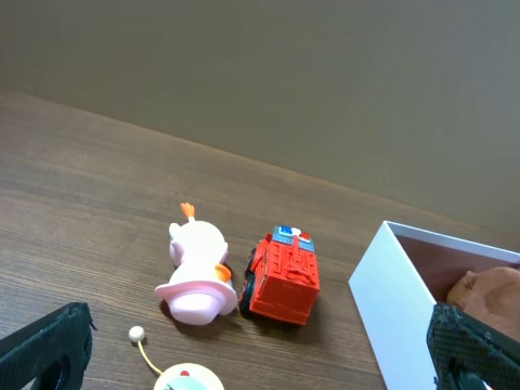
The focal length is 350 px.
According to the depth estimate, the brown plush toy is 35 cm from the camera.
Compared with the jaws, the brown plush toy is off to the right.
